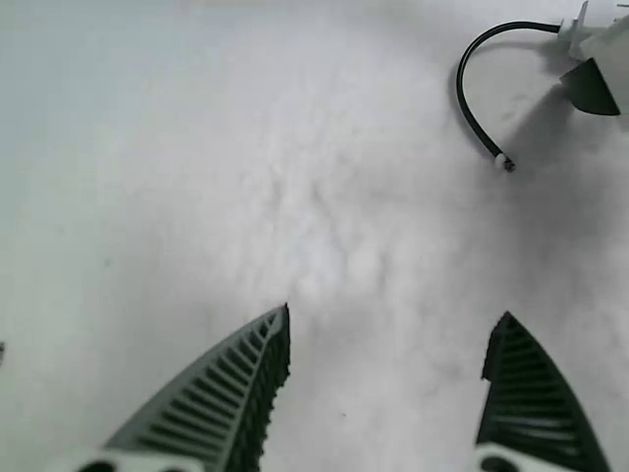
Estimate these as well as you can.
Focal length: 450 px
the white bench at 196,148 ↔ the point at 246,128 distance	2.6 centimetres
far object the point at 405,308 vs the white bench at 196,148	the white bench at 196,148
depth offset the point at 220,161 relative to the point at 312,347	3.9 centimetres
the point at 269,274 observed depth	18.3 centimetres
